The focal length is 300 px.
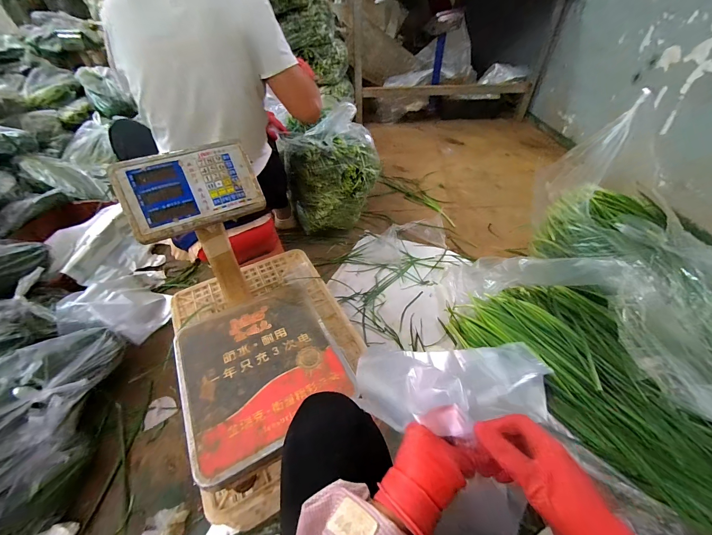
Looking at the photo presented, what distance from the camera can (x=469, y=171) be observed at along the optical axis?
161.2 centimetres

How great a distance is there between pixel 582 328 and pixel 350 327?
492 millimetres

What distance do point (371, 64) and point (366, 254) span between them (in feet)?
4.874

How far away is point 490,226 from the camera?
1322 millimetres

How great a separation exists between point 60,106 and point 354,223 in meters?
1.987

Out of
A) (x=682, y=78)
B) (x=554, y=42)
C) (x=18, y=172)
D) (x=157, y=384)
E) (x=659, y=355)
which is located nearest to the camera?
(x=659, y=355)

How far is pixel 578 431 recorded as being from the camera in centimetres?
45.2

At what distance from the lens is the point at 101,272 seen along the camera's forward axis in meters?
1.013

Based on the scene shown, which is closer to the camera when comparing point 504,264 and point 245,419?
point 245,419

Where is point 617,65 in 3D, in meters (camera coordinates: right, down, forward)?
(1.177, -0.906, 1.351)

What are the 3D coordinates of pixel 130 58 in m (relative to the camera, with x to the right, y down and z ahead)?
(-0.474, -0.439, 0.631)

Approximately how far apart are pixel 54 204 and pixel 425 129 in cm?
199.8

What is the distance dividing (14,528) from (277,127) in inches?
45.22

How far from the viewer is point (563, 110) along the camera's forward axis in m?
1.690

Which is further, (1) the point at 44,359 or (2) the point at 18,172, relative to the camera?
(2) the point at 18,172

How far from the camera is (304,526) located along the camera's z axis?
308 mm

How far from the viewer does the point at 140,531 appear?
592 millimetres

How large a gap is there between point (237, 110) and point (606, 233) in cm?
88.6

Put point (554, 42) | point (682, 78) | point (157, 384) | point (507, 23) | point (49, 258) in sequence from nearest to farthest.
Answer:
point (157, 384) < point (49, 258) < point (682, 78) < point (554, 42) < point (507, 23)

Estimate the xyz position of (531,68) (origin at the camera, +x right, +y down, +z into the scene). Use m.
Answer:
(1.072, -1.211, 1.831)

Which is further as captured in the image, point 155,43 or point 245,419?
point 155,43

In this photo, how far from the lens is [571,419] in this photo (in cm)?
46.4

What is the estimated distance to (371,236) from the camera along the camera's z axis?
3.944 feet
